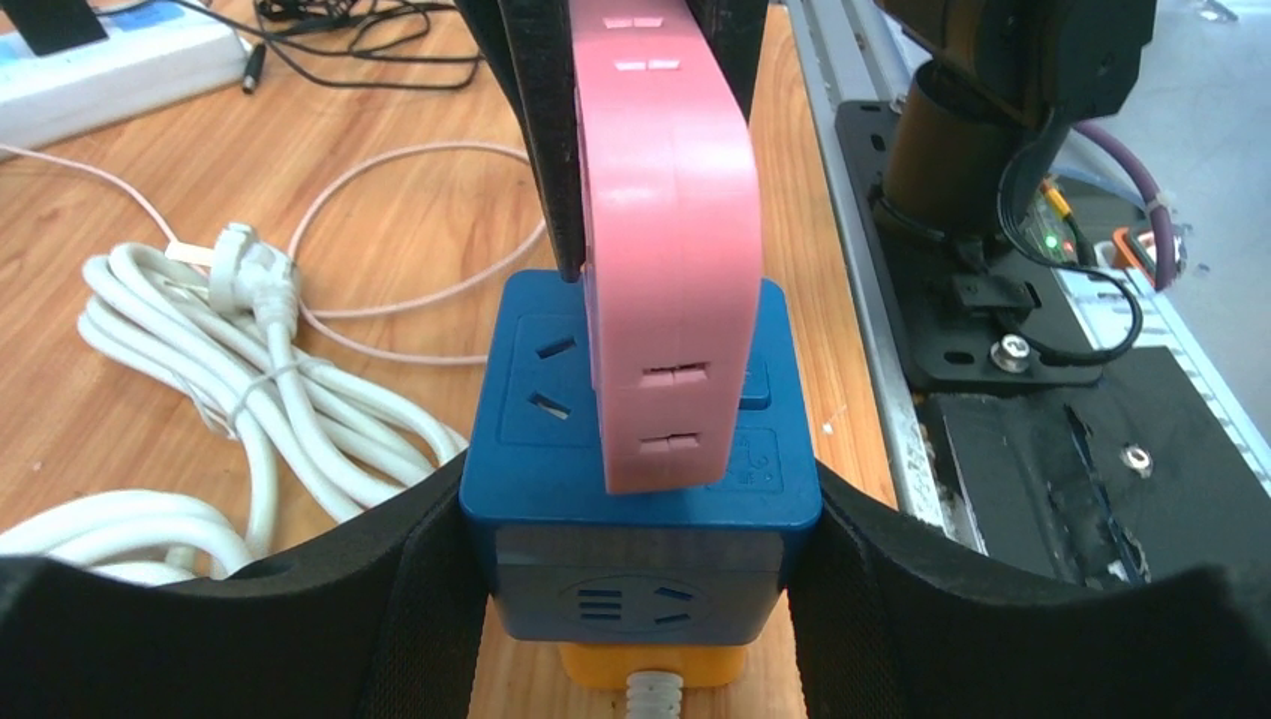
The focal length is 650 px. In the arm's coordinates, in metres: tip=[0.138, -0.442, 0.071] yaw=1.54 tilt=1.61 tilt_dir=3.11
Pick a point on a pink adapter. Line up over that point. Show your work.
Pink adapter: pixel (673, 273)
Spot straight below the gripper: (649, 563)
Gap right in the image ≈ 0.006 m
Gap up in the image ≈ -0.039 m (measured in the arm's xy plane; from this camera angle, the point appears above the landing spot)
Image right, in the arm's axes = (cos(yaw), sin(yaw)) = (cos(1.54), sin(1.54)) = (0.031, 1.000)
Image up, in the arm's axes = (-sin(yaw), cos(yaw)) = (-1.000, 0.031)
Move = gap right · image right + gap up · image up = 0.006 · (0.031, 1.000) + (-0.039) · (-1.000, 0.031) = (0.039, 0.005) m
Target = tip + move = (0.138, -0.442) + (0.039, 0.005) = (0.177, -0.437) m
Length of the move = √(0.039² + 0.005²) = 0.039 m
Lined up before the move (within 0.02 m)? 0.039 ≥ 0.02, so no
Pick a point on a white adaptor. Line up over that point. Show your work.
White adaptor: pixel (170, 56)
Spot straight below the gripper: (649, 563)
Gap right in the image ≈ -0.266 m
Gap up in the image ≈ 0.270 m
Image right, in the arm's axes = (cos(yaw), sin(yaw)) = (cos(1.54), sin(1.54)) = (0.031, 1.000)
Image up, in the arm's axes = (-sin(yaw), cos(yaw)) = (-1.000, 0.031)
Move = gap right · image right + gap up · image up = -0.266 · (0.031, 1.000) + 0.270 · (-1.000, 0.031) = (-0.278, -0.258) m
Target = tip + move = (0.138, -0.442) + (-0.278, -0.258) = (-0.140, -0.700) m
Length of the move = √((-0.278)² + (-0.258)²) = 0.379 m
Lined up before the move (within 0.02 m)? 0.379 ≥ 0.02, so no
